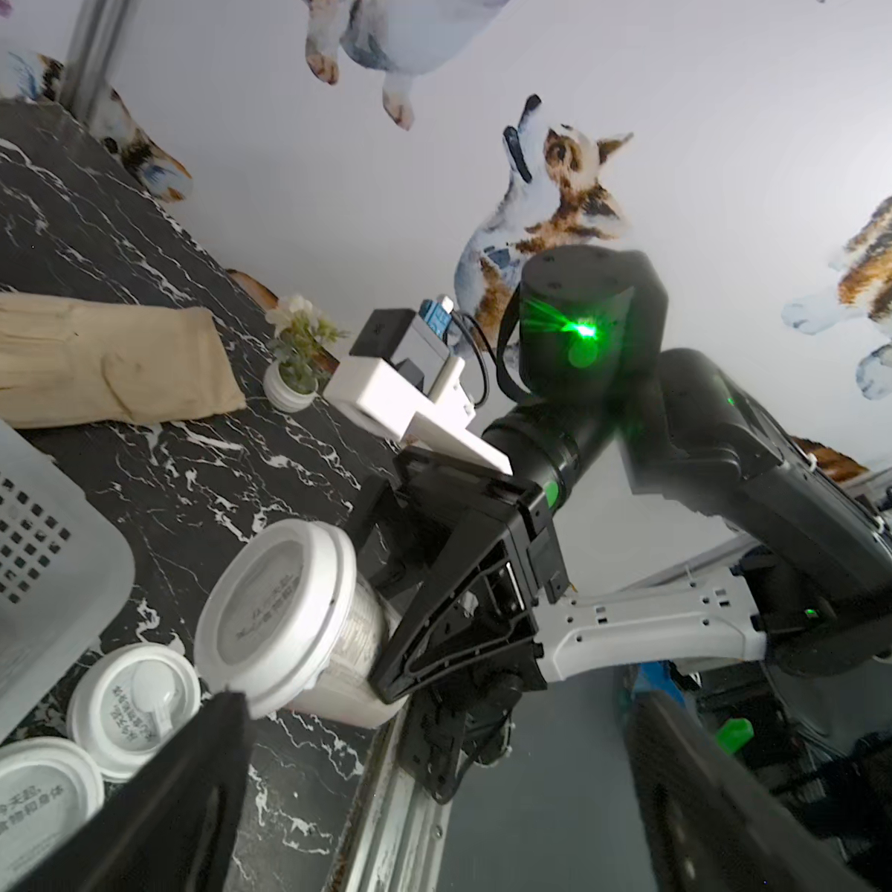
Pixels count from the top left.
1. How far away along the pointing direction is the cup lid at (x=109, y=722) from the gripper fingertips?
Close to 0.125 meters.
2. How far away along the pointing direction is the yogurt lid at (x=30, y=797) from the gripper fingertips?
Close to 0.086 meters.
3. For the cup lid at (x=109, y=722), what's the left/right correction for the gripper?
For the cup lid at (x=109, y=722): 0.193 meters left.
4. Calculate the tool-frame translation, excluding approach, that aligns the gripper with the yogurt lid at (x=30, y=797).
It's 0.209 meters left and 0.180 meters down in the gripper's frame.
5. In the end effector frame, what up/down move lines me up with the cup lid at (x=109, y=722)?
Offset is 0.182 meters down.
